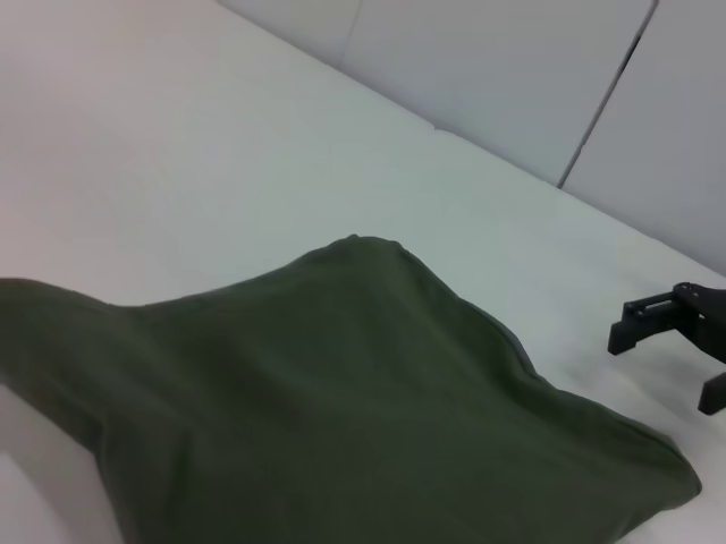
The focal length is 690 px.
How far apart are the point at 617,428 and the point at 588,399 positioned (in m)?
0.02

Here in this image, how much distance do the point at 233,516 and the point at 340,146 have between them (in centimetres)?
48.1

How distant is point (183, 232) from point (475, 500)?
0.24 meters

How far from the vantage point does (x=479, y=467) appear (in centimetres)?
33.1

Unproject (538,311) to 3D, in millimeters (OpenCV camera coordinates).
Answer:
(137, 26, 517)

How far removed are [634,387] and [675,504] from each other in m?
0.11

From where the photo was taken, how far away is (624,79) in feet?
2.52

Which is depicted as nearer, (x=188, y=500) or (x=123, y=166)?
(x=188, y=500)

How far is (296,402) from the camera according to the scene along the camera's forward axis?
1.058 feet

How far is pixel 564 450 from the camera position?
0.37 m

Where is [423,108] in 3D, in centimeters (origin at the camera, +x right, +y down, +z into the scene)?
(9.0, -22.0, 90.7)

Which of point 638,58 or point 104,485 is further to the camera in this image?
point 638,58

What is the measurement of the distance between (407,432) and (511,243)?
32.8 cm

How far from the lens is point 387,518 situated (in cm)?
28.8

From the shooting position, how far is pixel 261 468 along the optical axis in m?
0.28

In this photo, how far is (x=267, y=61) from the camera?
0.86 meters

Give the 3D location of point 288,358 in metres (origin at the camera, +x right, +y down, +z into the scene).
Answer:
(-0.034, 0.042, 0.352)

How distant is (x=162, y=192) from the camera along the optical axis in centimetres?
46.7

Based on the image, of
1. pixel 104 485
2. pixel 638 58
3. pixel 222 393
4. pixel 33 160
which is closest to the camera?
pixel 104 485

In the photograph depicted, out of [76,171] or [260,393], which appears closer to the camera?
[260,393]

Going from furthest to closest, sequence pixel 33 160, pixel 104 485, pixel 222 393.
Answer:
pixel 33 160 > pixel 222 393 > pixel 104 485

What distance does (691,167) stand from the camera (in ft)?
2.48

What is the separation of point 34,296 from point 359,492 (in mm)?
177
